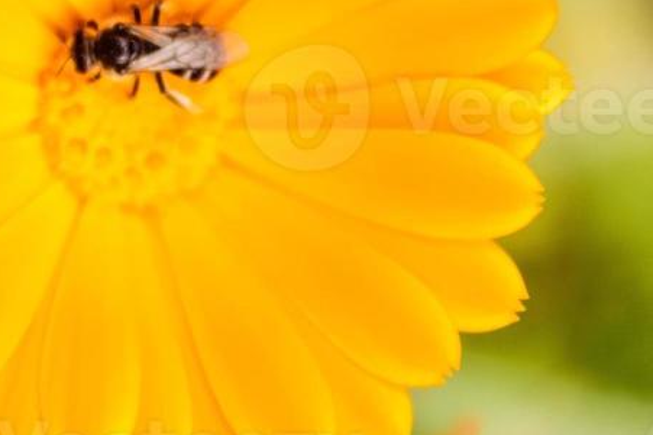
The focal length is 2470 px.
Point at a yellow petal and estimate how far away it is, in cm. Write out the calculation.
Location: (409, 181)
Edges: (223, 147), (542, 199)
Apparent size = sqrt((542 - 223)**2 + (199 - 147)**2) = 323 px
True size ~ 1.8 cm
Distance from the camera = focal length * true size / apparent size = 2470 * 1.8 / 323 = 13.8 cm
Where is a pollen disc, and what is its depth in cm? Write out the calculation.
Location: (132, 138)
Edges: (41, 131), (219, 144)
Apparent size = sqrt((219 - 41)**2 + (144 - 131)**2) = 178 px
True size ~ 1.1 cm
Distance from the camera = focal length * true size / apparent size = 2470 * 1.1 / 178 = 15.3 cm
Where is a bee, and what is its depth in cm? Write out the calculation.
Location: (154, 52)
Edges: (70, 47), (242, 57)
Apparent size = sqrt((242 - 70)**2 + (57 - 47)**2) = 172 px
True size ~ 1.0 cm
Distance from the camera = focal length * true size / apparent size = 2470 * 1.0 / 172 = 14.4 cm
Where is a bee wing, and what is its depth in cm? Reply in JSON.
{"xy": [190, 50], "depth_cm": 14.5}
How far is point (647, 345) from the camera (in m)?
0.19
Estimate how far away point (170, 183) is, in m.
0.15
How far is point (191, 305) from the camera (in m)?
0.15
